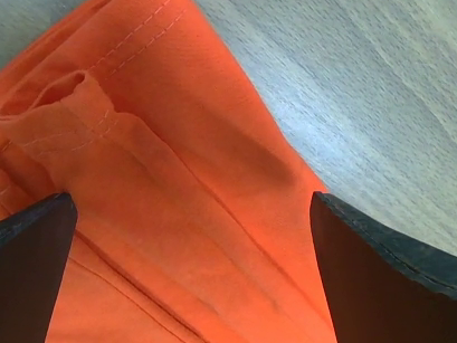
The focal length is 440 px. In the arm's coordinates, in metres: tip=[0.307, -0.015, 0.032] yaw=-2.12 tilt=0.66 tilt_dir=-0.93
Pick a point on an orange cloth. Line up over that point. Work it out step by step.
Orange cloth: pixel (191, 313)
Where the gripper would land: (179, 185)
Offset right in the image ≈ 0.004 m
Offset up in the image ≈ -0.063 m
Image right, in the arm's axes = (cos(yaw), sin(yaw)) = (cos(-2.12), sin(-2.12)) = (-0.522, -0.853)
Image up, in the arm's axes = (-sin(yaw), cos(yaw)) = (0.853, -0.522)
Move = offset right × image right + offset up × image up = 0.004 × (-0.522, -0.853) + (-0.063) × (0.853, -0.522) = (-0.056, 0.029) m
Target = tip + move = (0.307, -0.015) + (-0.056, 0.029) = (0.251, 0.014) m
Distance to move = √((-0.056)² + 0.029²) = 0.063 m
Lined up before the move (within 0.02 m)? 0.063 ≥ 0.02, so no
